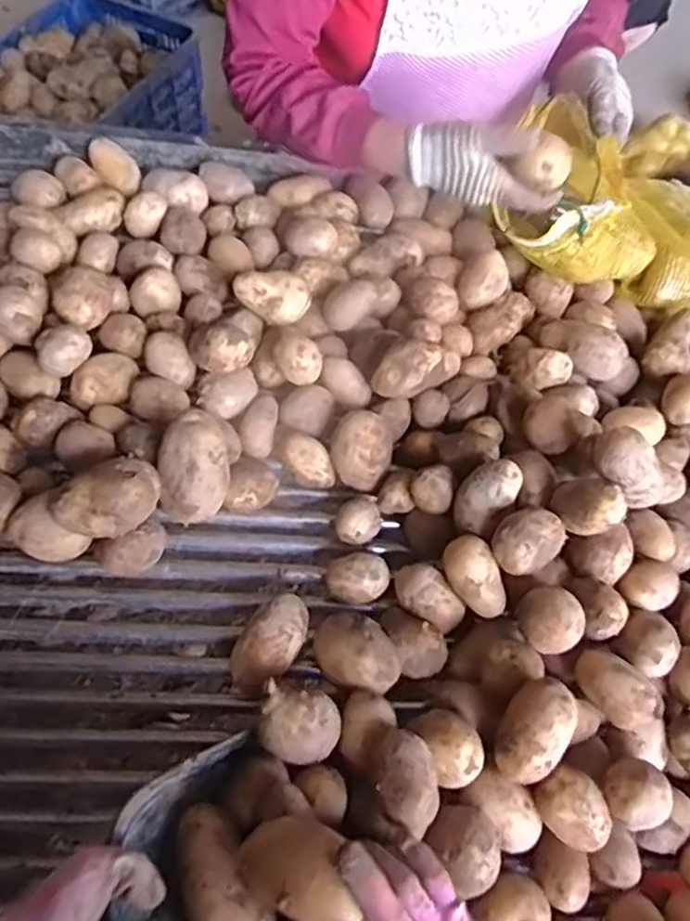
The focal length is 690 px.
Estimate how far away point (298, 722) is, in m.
0.525
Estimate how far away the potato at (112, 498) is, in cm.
62.5
